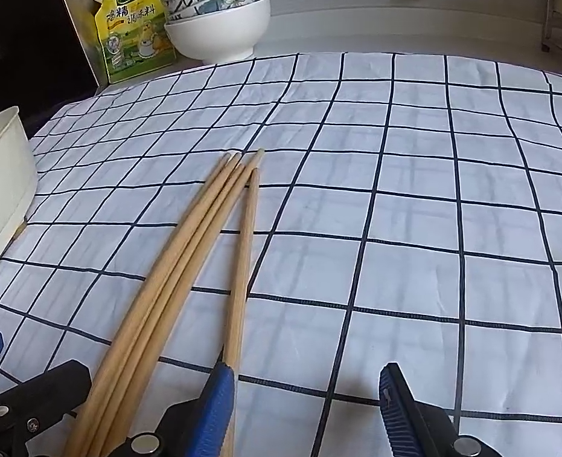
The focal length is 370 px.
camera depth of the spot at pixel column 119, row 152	30.8 centimetres.
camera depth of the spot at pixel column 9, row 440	7.7 centimetres.
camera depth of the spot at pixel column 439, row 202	18.3 centimetres.
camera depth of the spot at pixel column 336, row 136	24.8 centimetres.
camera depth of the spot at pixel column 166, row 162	27.0 centimetres.
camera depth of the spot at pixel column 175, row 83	38.5 centimetres.
